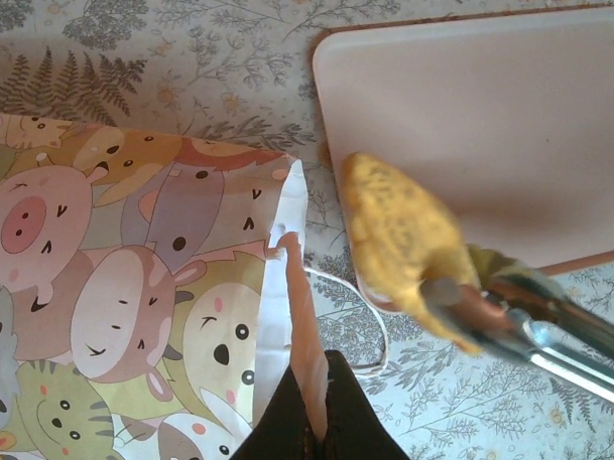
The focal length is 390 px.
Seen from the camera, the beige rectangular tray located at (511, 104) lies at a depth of 40.4 cm.
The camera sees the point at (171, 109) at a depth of 35.3 cm.
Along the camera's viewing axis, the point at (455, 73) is 39.8 cm out.
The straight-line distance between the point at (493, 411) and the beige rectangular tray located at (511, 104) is 30.7 cm.
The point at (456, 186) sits 38.4 cm from the camera.
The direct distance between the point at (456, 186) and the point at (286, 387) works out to 35.4 cm.
